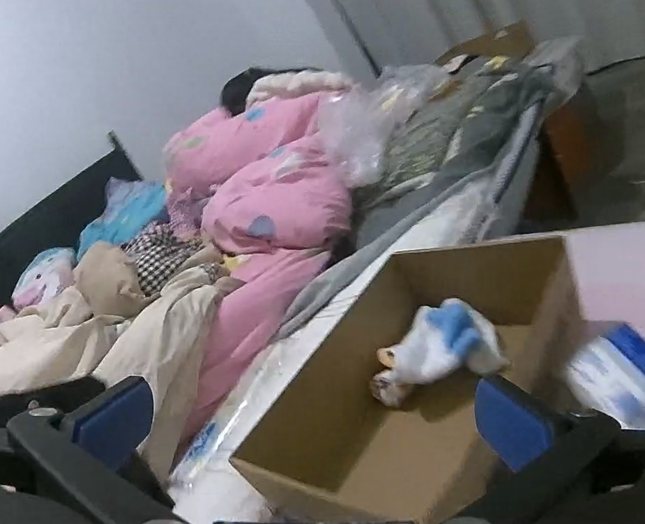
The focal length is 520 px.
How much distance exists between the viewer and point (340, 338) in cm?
53.4

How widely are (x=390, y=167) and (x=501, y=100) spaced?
0.34m

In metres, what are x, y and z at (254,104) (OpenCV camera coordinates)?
(-0.172, -0.401, 1.277)

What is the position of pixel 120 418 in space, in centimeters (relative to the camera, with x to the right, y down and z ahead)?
(-4.9, 3.8, 11.5)

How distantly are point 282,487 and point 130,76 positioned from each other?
269.3cm

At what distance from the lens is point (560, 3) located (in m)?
2.33

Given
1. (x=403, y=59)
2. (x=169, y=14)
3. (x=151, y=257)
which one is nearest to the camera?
(x=151, y=257)

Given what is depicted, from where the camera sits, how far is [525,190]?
1.21 metres

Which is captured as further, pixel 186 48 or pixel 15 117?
pixel 186 48

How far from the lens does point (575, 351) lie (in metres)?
0.46

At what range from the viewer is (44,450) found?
73mm

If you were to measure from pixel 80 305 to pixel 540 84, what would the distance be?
1.09m

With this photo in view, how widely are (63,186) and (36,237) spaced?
0.29m

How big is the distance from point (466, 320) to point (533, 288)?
7.7cm

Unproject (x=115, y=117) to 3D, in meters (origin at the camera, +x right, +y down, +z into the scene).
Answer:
(-1.080, -0.752, 2.495)

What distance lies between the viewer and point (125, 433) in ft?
0.38

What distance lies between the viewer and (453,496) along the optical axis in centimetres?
30.4

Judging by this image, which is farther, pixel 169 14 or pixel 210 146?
pixel 169 14

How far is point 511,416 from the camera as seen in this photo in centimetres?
11.4

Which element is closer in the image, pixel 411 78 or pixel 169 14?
pixel 411 78

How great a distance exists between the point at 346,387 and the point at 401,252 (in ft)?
0.54

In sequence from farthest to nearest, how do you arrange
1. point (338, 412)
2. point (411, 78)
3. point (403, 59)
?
1. point (403, 59)
2. point (411, 78)
3. point (338, 412)

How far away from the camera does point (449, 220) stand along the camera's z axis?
74.4cm
